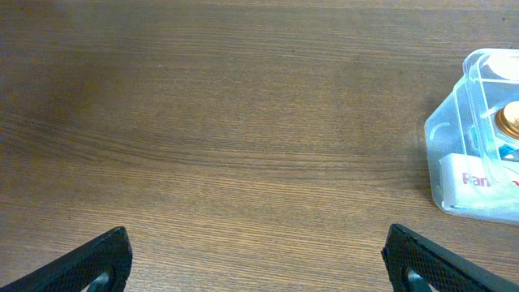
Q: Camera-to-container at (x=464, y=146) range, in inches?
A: 10.0
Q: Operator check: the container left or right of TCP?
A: right
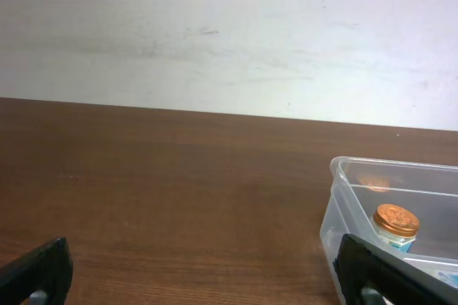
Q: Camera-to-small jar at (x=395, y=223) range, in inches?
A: 11.2
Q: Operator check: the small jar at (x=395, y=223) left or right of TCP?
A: right
